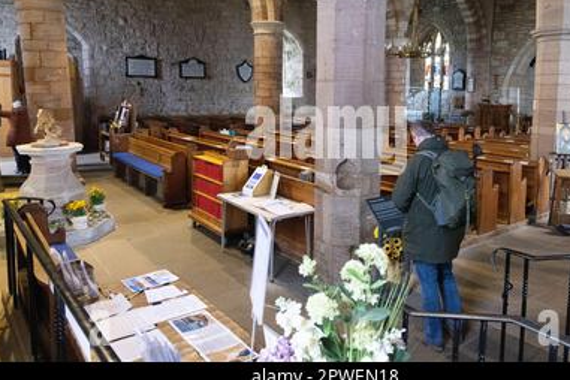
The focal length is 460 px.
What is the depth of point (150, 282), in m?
3.022
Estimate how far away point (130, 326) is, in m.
2.467
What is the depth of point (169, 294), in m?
2.867
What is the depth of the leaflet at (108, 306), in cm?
263.3
